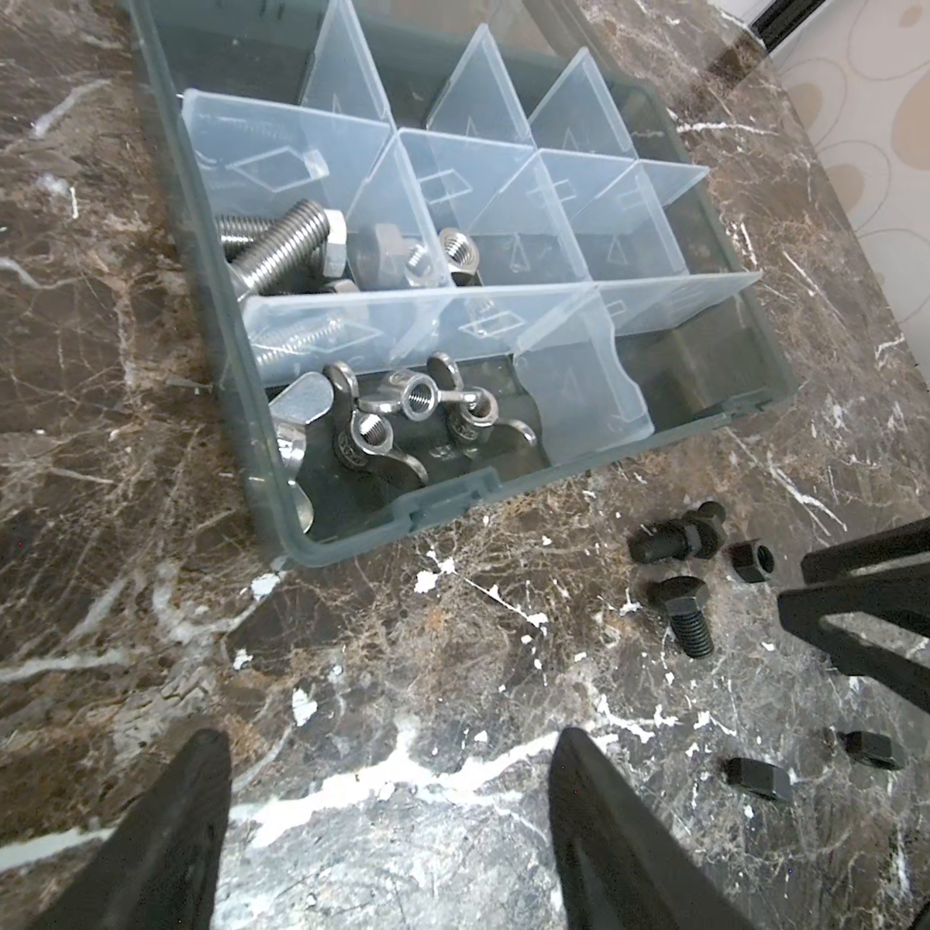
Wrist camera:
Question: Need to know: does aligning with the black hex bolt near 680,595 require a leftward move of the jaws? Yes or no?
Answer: No

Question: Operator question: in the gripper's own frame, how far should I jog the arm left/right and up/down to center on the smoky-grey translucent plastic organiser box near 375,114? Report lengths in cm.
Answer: Left by 0.4 cm and up by 10.9 cm

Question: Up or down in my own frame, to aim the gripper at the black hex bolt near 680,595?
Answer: Down

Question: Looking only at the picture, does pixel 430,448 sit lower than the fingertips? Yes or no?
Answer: No

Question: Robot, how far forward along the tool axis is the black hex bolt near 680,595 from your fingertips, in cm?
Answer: Around 13.0 cm

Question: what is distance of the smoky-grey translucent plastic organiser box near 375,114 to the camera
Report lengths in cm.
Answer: Around 19.3 cm

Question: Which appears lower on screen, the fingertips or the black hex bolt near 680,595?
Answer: The fingertips

